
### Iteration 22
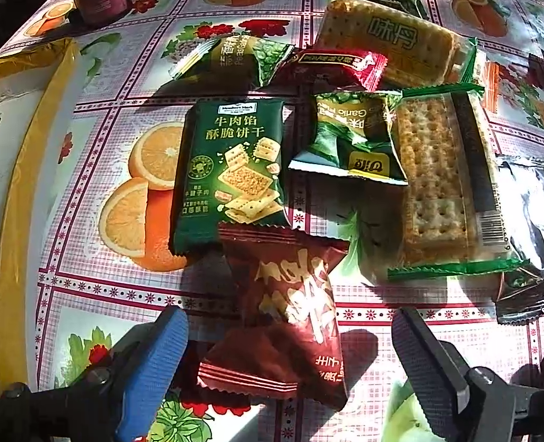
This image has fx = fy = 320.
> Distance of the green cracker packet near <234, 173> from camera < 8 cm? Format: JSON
{"answer": false}

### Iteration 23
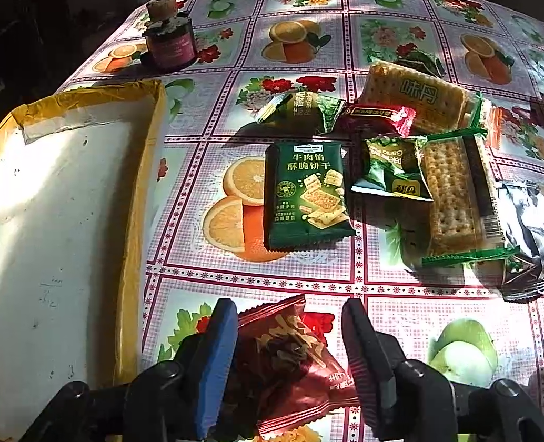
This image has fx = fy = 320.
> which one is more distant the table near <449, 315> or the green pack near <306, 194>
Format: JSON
{"answer": "green pack"}
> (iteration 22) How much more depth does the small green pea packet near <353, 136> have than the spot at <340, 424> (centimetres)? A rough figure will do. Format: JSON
{"answer_cm": 4}
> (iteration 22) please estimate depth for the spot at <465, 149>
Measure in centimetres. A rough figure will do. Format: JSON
{"answer_cm": 13}
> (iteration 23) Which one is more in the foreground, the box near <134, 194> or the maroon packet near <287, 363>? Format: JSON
{"answer": "maroon packet"}
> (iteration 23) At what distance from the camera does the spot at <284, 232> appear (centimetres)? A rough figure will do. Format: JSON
{"answer_cm": 20}
